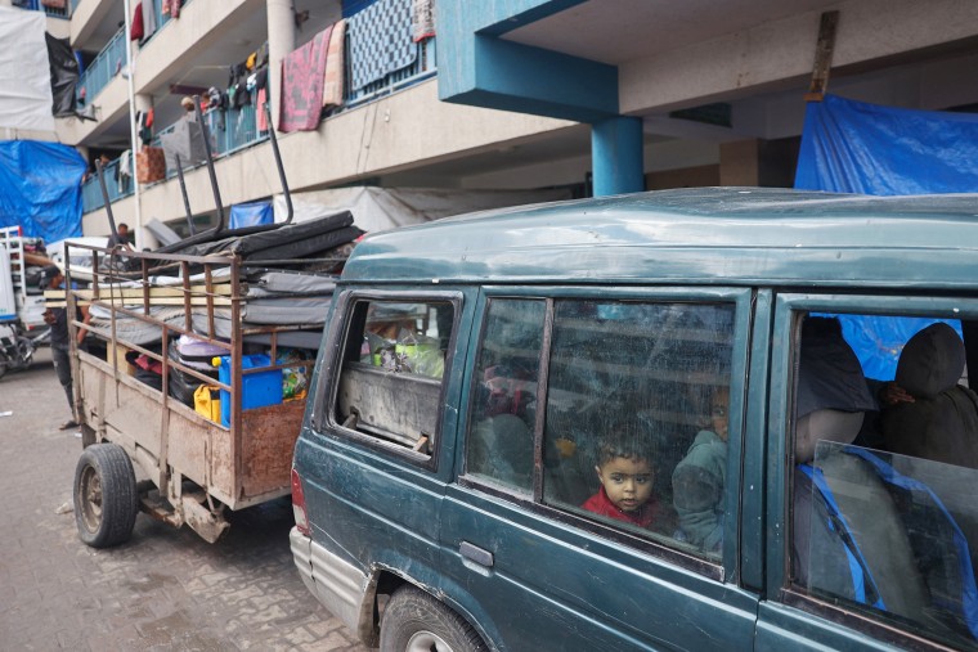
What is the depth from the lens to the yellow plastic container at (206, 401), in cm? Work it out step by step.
Edges: (207, 384), (207, 420)
Physical span across the view ≈ 21.4 cm
Apparent span = 420 - 384 = 36 px
Focal length ≈ 690 px
Depth = focal length × physical span / apparent span = 690 × 21.4 / 36 = 410.2 cm
